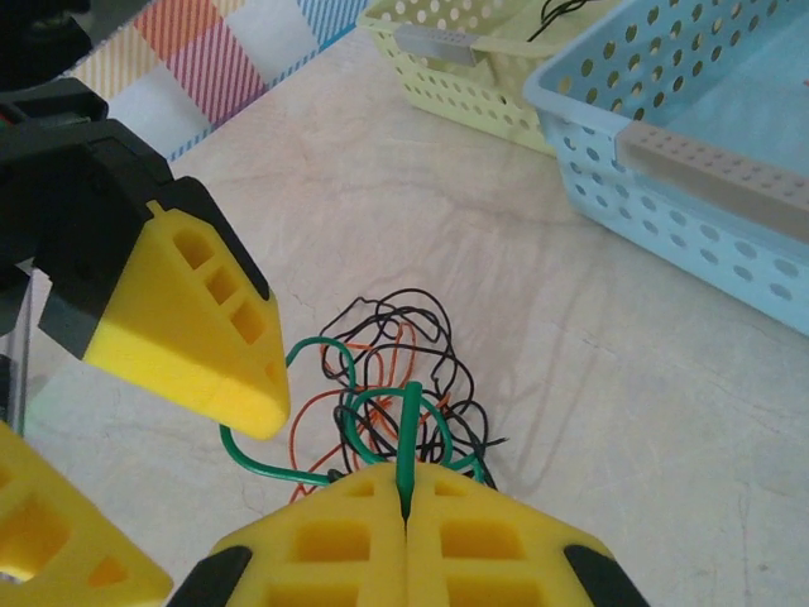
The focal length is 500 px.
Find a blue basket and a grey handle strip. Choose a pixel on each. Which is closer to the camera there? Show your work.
Blue basket: pixel (673, 110), depth ≈ 28.4 cm
Grey handle strip: pixel (762, 192), depth ≈ 14.7 cm
Depths: 14.7 < 28.4
Closer: grey handle strip
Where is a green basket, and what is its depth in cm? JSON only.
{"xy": [462, 56], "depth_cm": 28.6}
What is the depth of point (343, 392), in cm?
27.0
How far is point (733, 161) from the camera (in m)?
0.156
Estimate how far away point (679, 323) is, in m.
0.220
